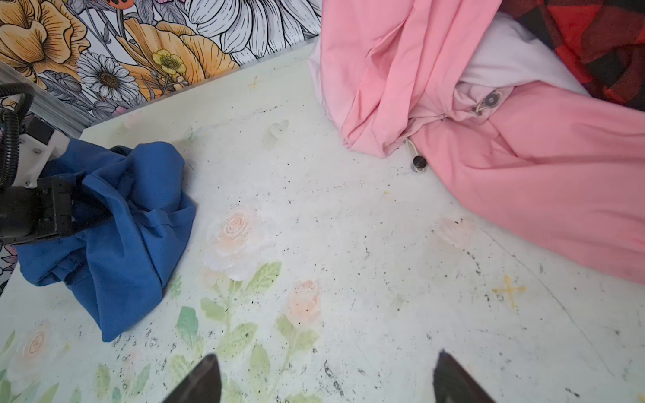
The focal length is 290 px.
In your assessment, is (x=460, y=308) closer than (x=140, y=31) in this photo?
Yes

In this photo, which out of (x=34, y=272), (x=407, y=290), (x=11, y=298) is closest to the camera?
(x=407, y=290)

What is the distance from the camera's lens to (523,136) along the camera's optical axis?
0.284 meters

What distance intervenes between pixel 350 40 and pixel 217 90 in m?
0.370

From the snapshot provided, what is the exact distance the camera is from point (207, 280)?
15.24 inches

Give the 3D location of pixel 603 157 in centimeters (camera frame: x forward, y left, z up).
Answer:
(23.4, -22.9, 3.4)

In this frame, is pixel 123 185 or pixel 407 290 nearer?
pixel 407 290

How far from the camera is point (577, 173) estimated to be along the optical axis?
0.701 ft

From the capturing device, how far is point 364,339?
281 millimetres

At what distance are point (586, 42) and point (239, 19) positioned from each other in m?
0.515

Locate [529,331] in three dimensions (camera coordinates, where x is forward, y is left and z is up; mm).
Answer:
(234, -170, -99)

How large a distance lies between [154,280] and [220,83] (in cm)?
37.7

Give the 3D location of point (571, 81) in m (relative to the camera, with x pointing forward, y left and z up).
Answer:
(0.266, -0.230, 0.104)

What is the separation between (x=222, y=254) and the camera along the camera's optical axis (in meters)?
0.396

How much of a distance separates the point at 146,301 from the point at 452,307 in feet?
1.243

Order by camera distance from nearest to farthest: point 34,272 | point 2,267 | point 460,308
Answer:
point 460,308, point 34,272, point 2,267

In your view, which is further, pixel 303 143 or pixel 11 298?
pixel 11 298

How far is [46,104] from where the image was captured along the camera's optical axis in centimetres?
71.5

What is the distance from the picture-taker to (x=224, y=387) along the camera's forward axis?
31.6 centimetres

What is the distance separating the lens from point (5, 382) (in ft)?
1.503

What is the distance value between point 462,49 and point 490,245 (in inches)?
6.89

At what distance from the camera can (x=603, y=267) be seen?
21.8 cm

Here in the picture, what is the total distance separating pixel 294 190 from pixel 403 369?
231 mm
